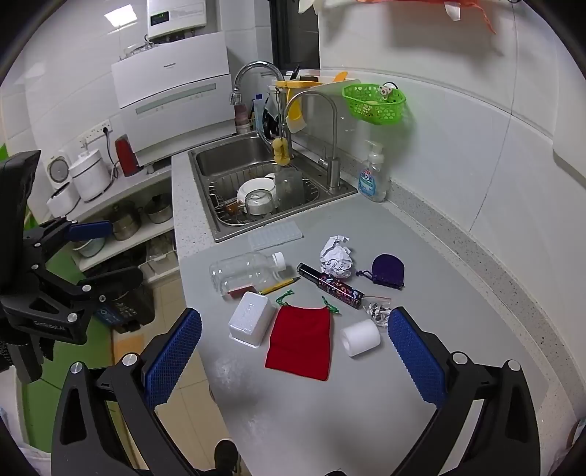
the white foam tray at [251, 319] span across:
58 millimeters.
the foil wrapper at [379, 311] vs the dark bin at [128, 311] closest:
The foil wrapper.
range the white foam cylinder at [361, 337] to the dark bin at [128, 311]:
1363 millimeters.
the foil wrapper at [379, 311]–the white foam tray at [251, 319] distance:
196 millimeters.
